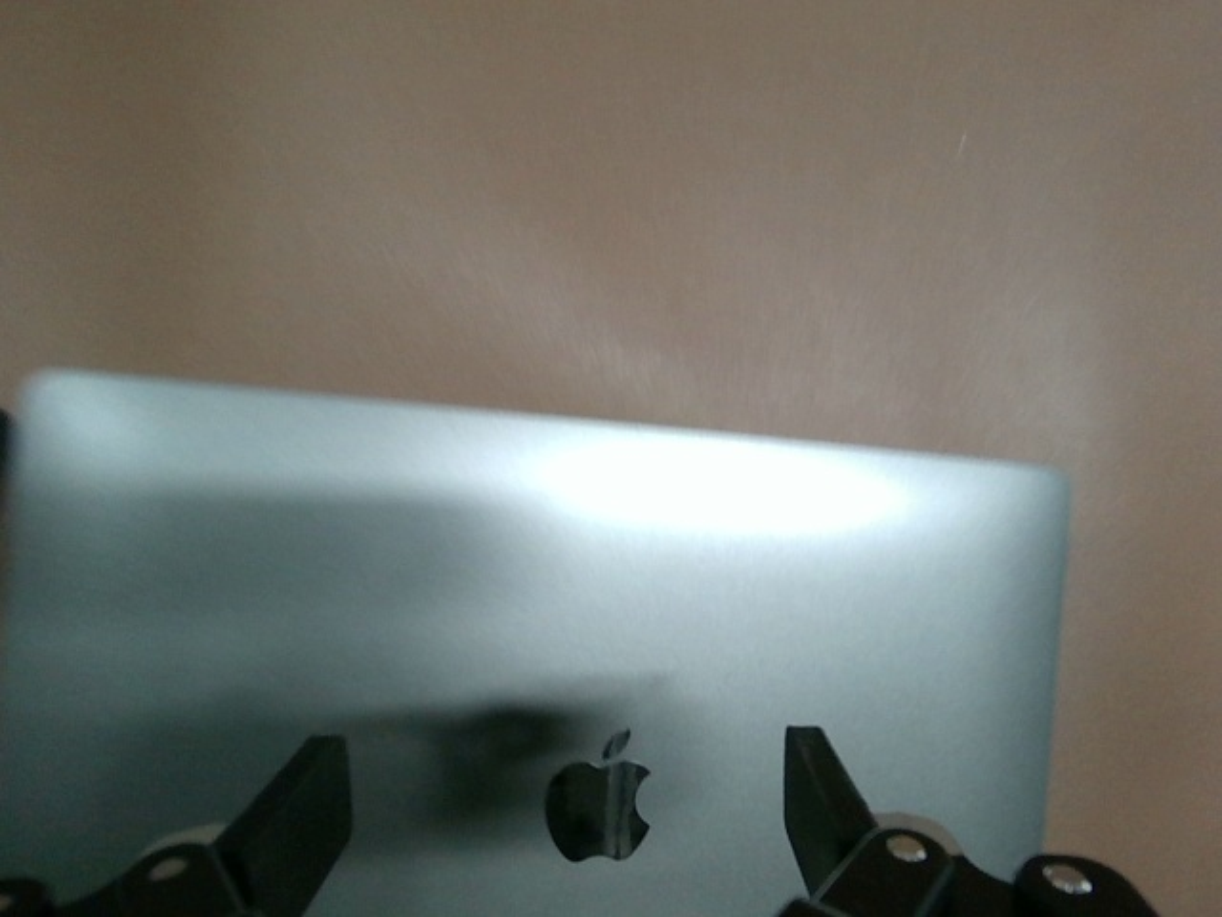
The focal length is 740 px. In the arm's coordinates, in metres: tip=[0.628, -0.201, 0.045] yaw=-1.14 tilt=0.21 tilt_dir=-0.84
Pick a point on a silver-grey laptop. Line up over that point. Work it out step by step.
Silver-grey laptop: pixel (493, 597)
Where the gripper would land: (549, 684)
Error right in the image: about -0.016 m
Error up in the image: about 0.026 m
Image right, in the arm's axes = (cos(yaw), sin(yaw)) = (cos(-1.14), sin(-1.14)) = (0.418, -0.909)
Image up, in the arm's axes = (-sin(yaw), cos(yaw)) = (0.909, 0.418)
Move = error right * image right + error up * image up = -0.016 * (0.418, -0.909) + 0.026 * (0.909, 0.418) = (0.017, 0.025) m
New position = tip + move = (0.628, -0.201) + (0.017, 0.025) = (0.645, -0.176) m
Length of the move = sqrt(0.017^2 + 0.025^2) = 0.030 m
Lined up before the move (within 0.02 m)? 0.030 >= 0.02, so no
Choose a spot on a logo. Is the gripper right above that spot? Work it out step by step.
Logo: pixel (596, 820)
Where the gripper would land: (549, 684)
Error right in the image: about 0.012 m
Error up in the image: about -0.039 m
Image right, in the arm's axes = (cos(yaw), sin(yaw)) = (cos(-1.14), sin(-1.14)) = (0.418, -0.909)
Image up, in the arm's axes = (-sin(yaw), cos(yaw)) = (0.909, 0.418)
Move = error right * image right + error up * image up = 0.012 * (0.418, -0.909) + (-0.039) * (0.909, 0.418) = (-0.030, -0.027) m
New position = tip + move = (0.628, -0.201) + (-0.030, -0.027) = (0.598, -0.228) m
Length of the move = sqrt((-0.030)^2 + (-0.027)^2) = 0.040 m
Lined up (within 0.02 m)? 0.040 >= 0.02, so no
